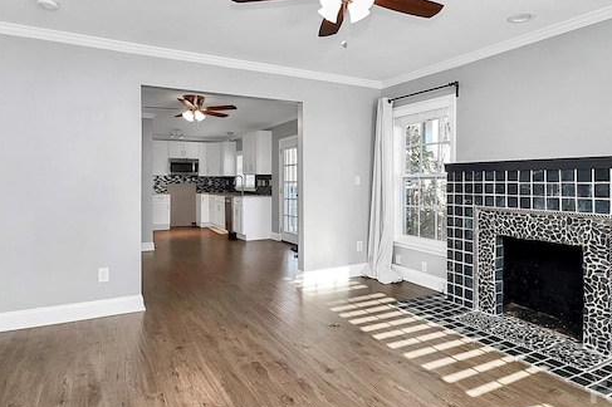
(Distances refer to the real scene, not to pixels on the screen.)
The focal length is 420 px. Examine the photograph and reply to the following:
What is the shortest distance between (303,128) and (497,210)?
2376 millimetres

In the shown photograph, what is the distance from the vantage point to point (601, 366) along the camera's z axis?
110 inches

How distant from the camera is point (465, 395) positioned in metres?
2.45

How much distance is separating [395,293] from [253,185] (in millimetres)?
6030

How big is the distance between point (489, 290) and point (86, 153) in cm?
389

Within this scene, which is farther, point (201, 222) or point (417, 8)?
point (201, 222)

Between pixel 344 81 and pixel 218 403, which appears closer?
pixel 218 403

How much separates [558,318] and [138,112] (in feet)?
13.7

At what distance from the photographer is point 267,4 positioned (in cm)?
299

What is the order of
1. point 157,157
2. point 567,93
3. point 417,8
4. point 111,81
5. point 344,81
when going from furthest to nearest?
point 157,157 → point 344,81 → point 111,81 → point 567,93 → point 417,8

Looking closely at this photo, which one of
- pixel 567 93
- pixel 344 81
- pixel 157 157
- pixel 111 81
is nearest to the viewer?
pixel 567 93

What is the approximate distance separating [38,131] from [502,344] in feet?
13.7

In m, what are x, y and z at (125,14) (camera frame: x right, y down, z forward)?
(-1.40, -1.47, 3.21)

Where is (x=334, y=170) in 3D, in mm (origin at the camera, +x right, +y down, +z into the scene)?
(370, -426, 5232)

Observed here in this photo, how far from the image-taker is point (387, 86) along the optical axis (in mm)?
5308

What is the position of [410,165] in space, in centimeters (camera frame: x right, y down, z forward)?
(129, -48, 508)

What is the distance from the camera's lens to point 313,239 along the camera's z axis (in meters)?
5.13

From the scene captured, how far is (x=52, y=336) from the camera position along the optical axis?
3463mm

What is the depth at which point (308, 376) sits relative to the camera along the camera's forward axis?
8.91ft

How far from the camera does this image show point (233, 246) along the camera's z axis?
7.91 meters

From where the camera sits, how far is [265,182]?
31.3 ft

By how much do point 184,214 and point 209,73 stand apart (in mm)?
7648

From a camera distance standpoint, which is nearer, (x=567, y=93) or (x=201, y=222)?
(x=567, y=93)
